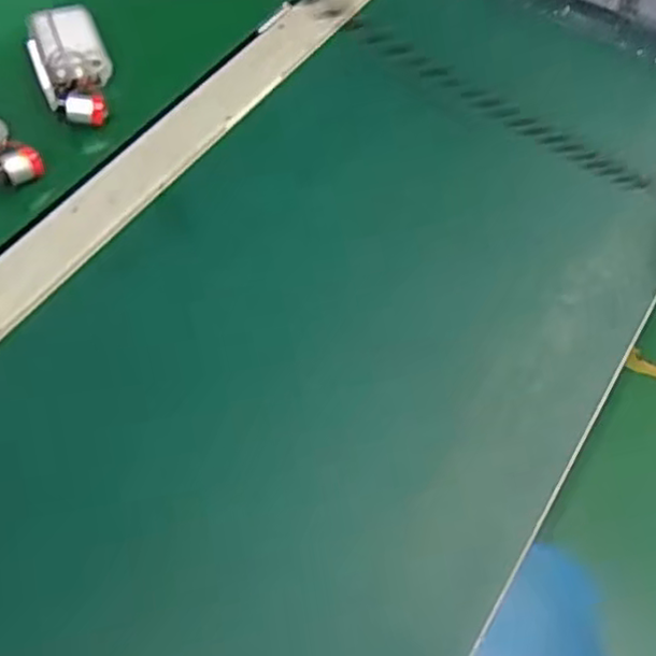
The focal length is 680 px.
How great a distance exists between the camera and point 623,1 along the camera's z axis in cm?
51.6

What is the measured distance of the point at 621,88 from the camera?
529 millimetres

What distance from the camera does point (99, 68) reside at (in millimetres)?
496

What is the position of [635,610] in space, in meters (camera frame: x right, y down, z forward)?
(0.381, 0.349, 0.773)

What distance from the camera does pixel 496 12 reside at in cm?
57.6

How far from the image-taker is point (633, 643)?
75.8cm

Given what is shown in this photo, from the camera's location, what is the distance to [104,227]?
43.6cm

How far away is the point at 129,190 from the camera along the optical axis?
1.470ft

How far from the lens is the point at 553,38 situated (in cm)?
56.2

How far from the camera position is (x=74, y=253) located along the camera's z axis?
1.404 feet

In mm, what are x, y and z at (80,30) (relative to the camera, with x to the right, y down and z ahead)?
(-162, -199, 508)
